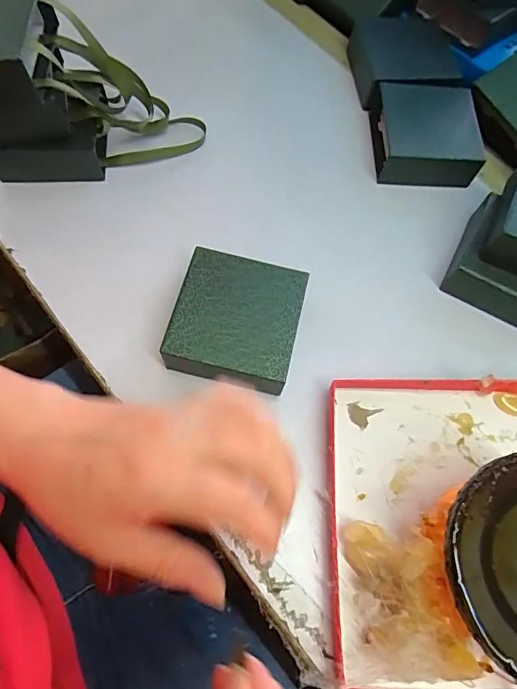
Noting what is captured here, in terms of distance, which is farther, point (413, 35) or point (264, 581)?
point (413, 35)

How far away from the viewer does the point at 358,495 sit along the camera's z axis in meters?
0.313

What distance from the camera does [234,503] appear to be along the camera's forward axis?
200 millimetres

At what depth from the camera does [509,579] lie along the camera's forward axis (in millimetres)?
235

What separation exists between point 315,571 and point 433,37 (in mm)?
530

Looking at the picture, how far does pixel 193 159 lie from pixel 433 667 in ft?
1.415

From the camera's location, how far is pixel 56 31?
1.177 feet

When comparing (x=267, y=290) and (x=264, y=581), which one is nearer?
(x=264, y=581)

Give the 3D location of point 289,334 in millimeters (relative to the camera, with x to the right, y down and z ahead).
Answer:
(22, -7, 323)

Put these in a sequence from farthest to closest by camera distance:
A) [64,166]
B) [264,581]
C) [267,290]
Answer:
[64,166]
[267,290]
[264,581]

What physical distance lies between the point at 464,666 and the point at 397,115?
435 millimetres

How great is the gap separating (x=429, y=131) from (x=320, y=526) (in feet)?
1.177

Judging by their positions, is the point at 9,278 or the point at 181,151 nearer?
the point at 181,151

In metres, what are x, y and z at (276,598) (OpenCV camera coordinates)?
(0.012, 0.165, 0.290)

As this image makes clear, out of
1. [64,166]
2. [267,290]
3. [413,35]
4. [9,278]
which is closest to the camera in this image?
[267,290]

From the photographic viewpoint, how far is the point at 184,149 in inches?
16.42

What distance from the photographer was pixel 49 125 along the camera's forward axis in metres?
0.355

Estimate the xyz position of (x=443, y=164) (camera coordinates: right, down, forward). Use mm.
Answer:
(168, -164, 406)

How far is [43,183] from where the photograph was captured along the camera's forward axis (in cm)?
39.8

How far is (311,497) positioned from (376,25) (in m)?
0.473

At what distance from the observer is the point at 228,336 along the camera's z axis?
318 mm

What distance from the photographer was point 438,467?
319 mm

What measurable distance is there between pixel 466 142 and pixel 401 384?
0.244 m
